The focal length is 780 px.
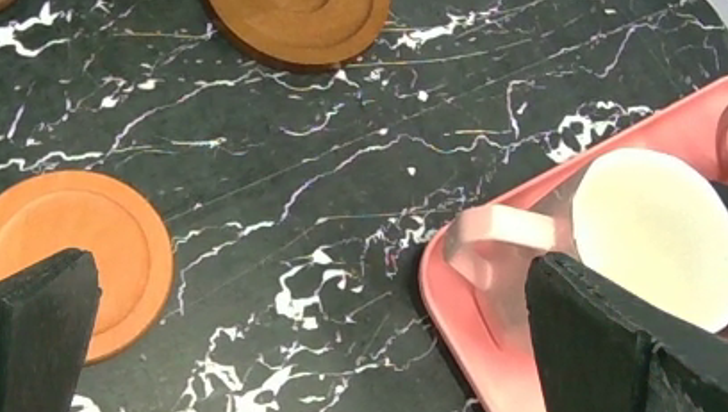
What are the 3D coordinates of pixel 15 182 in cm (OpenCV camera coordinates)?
(-16.1, -1.1, 35.3)

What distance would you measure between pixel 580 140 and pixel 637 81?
2.77 inches

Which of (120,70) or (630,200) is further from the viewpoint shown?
(120,70)

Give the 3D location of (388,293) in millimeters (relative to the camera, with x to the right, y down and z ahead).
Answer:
(12, 44, 396)

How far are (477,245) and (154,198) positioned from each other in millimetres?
158

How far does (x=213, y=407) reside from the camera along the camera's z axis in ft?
1.146

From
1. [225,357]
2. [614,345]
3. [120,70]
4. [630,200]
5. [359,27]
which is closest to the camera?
[614,345]

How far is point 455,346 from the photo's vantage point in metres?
0.384

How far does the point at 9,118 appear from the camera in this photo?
362mm

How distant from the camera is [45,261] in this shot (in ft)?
0.442

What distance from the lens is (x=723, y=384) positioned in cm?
8.3

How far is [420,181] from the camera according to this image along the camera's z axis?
425 millimetres

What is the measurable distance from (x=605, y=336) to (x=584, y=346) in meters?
0.010

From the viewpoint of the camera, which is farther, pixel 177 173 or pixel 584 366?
pixel 177 173

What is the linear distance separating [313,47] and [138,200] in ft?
0.421

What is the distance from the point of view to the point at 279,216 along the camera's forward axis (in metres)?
0.391

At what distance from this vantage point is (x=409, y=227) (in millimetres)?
413
